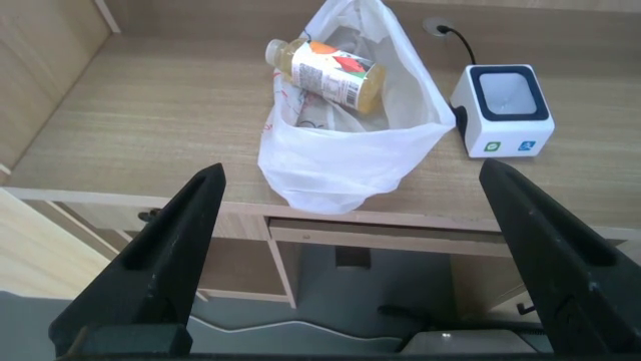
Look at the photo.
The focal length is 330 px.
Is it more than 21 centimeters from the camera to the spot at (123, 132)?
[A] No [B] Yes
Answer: B
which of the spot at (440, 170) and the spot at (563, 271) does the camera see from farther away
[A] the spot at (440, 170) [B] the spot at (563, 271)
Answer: A
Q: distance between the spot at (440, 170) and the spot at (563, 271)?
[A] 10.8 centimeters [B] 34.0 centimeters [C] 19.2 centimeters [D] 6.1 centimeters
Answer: B
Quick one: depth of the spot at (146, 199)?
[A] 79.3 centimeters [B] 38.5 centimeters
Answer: B
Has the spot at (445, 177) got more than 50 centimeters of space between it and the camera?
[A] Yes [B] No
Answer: B
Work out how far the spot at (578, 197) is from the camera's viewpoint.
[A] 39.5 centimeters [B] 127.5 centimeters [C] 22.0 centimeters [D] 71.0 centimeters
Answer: A
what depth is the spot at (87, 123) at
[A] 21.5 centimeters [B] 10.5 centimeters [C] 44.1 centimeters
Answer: C
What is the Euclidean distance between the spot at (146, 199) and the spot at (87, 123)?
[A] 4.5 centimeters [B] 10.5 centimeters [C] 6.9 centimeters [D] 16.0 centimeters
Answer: D
